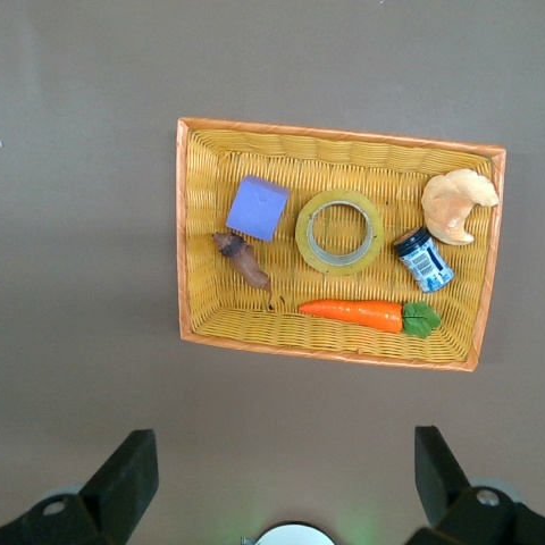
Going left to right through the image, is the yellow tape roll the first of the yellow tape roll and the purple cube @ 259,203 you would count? no
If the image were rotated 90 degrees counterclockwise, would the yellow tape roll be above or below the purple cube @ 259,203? above
